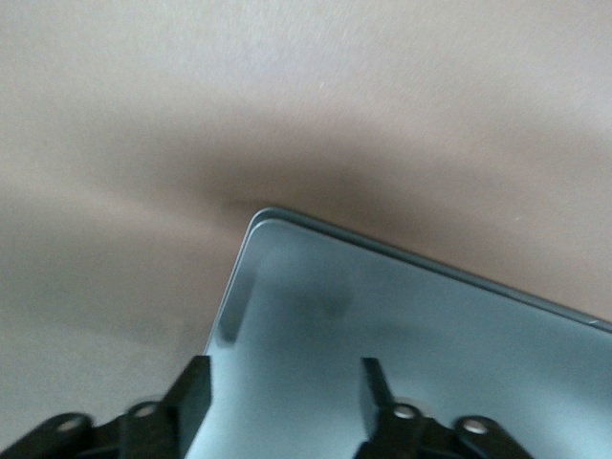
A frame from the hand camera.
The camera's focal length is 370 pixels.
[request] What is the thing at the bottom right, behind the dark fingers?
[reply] It is a flat, smooth, blue-grey object with a rounded corner and a raised rim, perhaps a tray or lid.
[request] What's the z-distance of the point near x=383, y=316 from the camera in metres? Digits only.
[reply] 0.174
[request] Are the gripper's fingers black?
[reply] Yes, they are black.
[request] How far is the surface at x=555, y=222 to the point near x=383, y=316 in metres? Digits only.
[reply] 0.089
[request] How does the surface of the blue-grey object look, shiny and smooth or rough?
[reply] Smooth with a soft shine
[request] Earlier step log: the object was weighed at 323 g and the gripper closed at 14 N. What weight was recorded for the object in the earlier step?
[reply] The object's recorded weight was 323 g.
